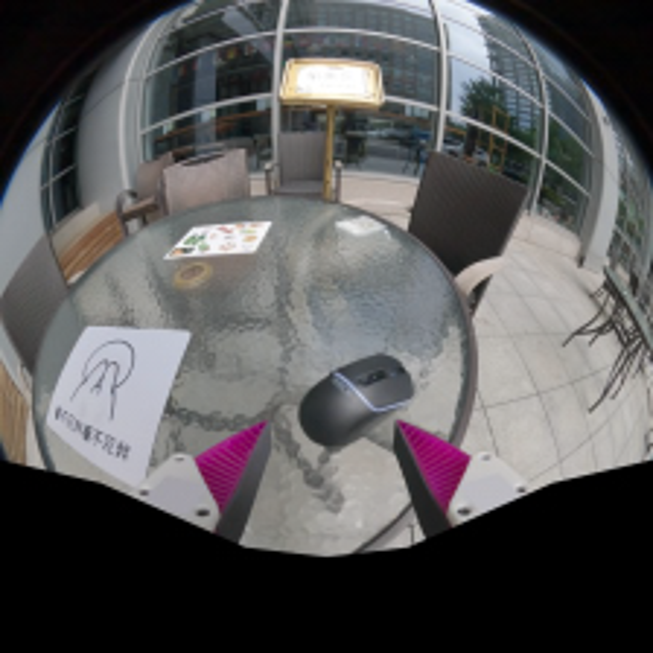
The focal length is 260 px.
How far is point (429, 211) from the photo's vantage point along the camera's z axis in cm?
101.2

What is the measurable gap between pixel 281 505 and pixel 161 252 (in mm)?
555

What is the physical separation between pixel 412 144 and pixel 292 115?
1393 millimetres

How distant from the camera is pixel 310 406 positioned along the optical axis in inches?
8.34

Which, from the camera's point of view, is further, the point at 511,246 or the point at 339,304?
the point at 511,246

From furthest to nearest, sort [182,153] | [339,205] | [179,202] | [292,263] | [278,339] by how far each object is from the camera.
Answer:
[182,153] > [179,202] > [339,205] > [292,263] > [278,339]

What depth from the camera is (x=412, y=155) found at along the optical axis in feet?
7.791

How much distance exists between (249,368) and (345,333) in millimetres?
122

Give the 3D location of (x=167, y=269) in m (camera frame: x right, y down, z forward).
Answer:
(-0.310, -0.109, 0.417)

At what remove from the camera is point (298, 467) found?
0.195 m

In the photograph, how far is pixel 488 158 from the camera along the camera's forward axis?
2309 millimetres

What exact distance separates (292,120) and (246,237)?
258.0 cm

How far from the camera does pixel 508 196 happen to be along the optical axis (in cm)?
70.6

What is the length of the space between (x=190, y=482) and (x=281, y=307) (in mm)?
279

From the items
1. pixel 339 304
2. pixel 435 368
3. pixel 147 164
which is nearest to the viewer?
pixel 435 368

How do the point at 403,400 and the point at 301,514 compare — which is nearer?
the point at 301,514

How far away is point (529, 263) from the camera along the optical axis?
2.191 m

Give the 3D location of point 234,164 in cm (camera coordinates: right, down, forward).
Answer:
(-52.0, -90.6, 115.5)

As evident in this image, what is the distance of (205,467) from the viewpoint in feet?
0.297

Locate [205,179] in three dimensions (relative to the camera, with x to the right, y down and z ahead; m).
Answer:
(-0.673, -0.811, 1.121)

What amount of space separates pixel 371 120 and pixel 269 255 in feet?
9.294

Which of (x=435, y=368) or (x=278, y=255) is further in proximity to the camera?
(x=278, y=255)

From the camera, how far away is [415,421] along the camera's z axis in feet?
0.750
